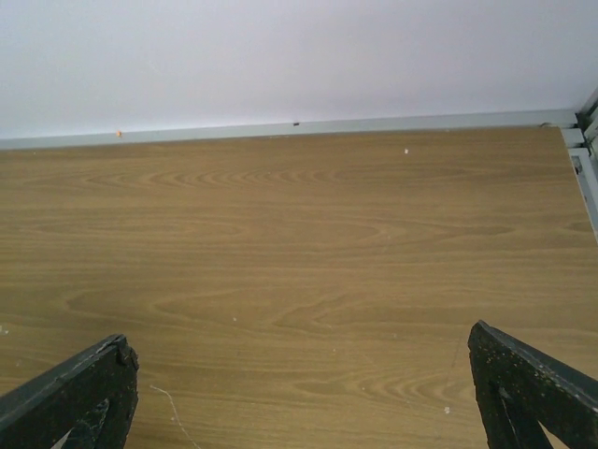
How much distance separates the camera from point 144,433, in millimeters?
342
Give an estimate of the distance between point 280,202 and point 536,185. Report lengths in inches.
11.2
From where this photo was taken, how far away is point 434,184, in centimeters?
41.5
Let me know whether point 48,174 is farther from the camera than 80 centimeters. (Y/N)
N.
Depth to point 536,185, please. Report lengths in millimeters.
396
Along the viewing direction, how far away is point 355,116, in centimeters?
49.2
